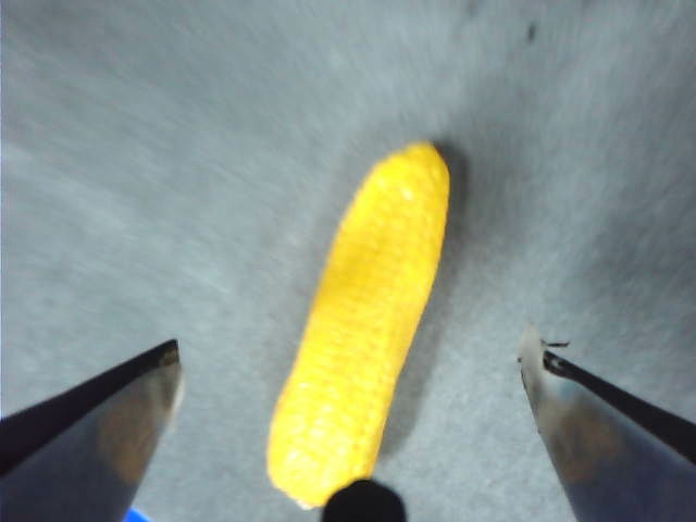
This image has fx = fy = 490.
The gripper's remaining advance to be level with the corn located at [332, 408] is 0.7 inches.
The lateral move that lines the hand up with the corn located at [332, 408] is 0.3 inches to the left.
Going by the hand-eye camera, the hand must shift toward the corn located at [332, 408] down.
